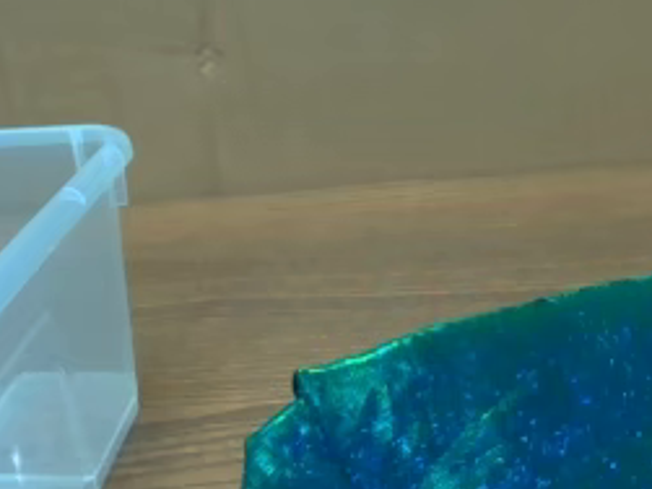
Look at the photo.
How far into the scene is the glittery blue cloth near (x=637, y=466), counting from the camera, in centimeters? Depth: 27.8 centimeters.
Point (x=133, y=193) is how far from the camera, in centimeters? About 65.9 centimeters.
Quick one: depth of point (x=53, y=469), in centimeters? About 33.4 centimeters.
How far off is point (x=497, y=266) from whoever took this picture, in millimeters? It's 511 millimeters away.
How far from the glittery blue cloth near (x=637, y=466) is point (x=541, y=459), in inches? That's roughly 1.2 inches.
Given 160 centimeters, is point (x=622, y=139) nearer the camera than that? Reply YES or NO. YES
